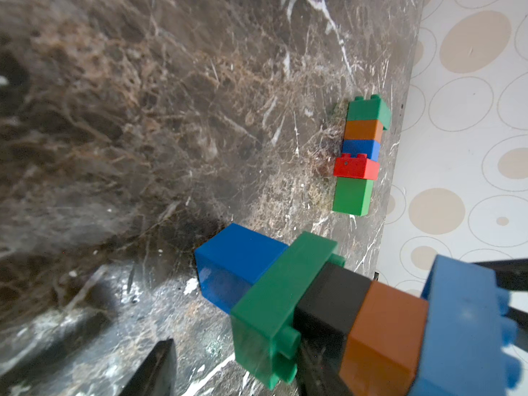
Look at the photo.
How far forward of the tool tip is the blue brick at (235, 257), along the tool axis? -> 3.5 cm
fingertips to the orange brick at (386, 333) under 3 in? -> yes
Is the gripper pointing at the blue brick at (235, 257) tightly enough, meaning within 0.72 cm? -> no
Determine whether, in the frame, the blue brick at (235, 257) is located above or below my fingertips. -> above
